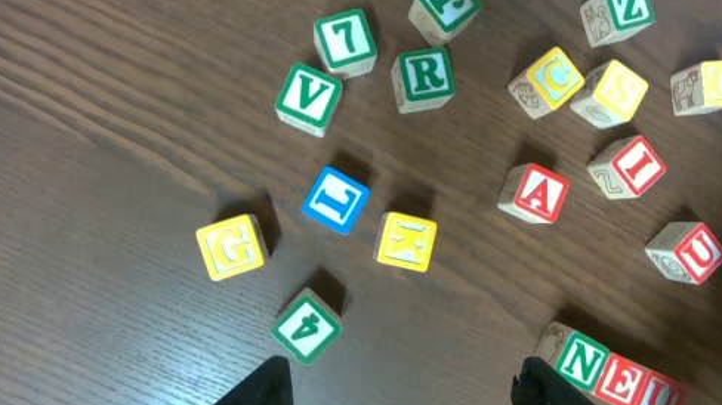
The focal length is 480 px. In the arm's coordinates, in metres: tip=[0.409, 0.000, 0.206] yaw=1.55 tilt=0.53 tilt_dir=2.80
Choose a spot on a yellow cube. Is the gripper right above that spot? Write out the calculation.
Yellow cube: at (230, 238)
Going straight down, the gripper lands at: (336, 281)
Error right in the image ≈ -0.060 m
Error up in the image ≈ 0.026 m
Image right, in the arm's axes = (cos(yaw), sin(yaw)) = (cos(1.55), sin(1.55)) = (0.021, 1.000)
Image up, in the arm's axes = (-sin(yaw), cos(yaw)) = (-1.000, 0.021)
Move = error right × image right + error up × image up = -0.060 × (0.021, 1.000) + 0.026 × (-1.000, 0.021) = (-0.027, -0.059) m
New position = tip + move = (0.409, 0.000) + (-0.027, -0.059) = (0.382, -0.059) m
Distance to move = √((-0.027)² + (-0.059)²) = 0.065 m
Lined up (within 0.02 m)? 0.065 ≥ 0.02, so no
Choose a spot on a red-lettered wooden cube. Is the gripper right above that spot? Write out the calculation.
Red-lettered wooden cube: at (533, 194)
Going straight down, the gripper lands at: (336, 281)
Error right in the image ≈ 0.117 m
Error up in the image ≈ 0.055 m
Image right, in the arm's axes = (cos(yaw), sin(yaw)) = (cos(1.55), sin(1.55)) = (0.021, 1.000)
Image up, in the arm's axes = (-sin(yaw), cos(yaw)) = (-1.000, 0.021)
Move = error right × image right + error up × image up = 0.117 × (0.021, 1.000) + 0.055 × (-1.000, 0.021) = (-0.053, 0.118) m
New position = tip + move = (0.409, 0.000) + (-0.053, 0.118) = (0.356, 0.118) m
Distance to move = √((-0.053)² + 0.118²) = 0.129 m
Lined up (within 0.02 m)? 0.129 ≥ 0.02, so no
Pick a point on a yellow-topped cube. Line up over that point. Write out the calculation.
Yellow-topped cube: at (605, 104)
Going straight down, the gripper lands at: (336, 281)
Error right in the image ≈ 0.165 m
Error up in the image ≈ 0.113 m
Image right, in the arm's axes = (cos(yaw), sin(yaw)) = (cos(1.55), sin(1.55)) = (0.021, 1.000)
Image up, in the arm's axes = (-sin(yaw), cos(yaw)) = (-1.000, 0.021)
Move = error right × image right + error up × image up = 0.165 × (0.021, 1.000) + 0.113 × (-1.000, 0.021) = (-0.110, 0.167) m
New position = tip + move = (0.409, 0.000) + (-0.110, 0.167) = (0.299, 0.167) m
Distance to move = √((-0.110)² + 0.167²) = 0.200 m
Lined up before the move (within 0.02 m)? 0.200 ≥ 0.02, so no
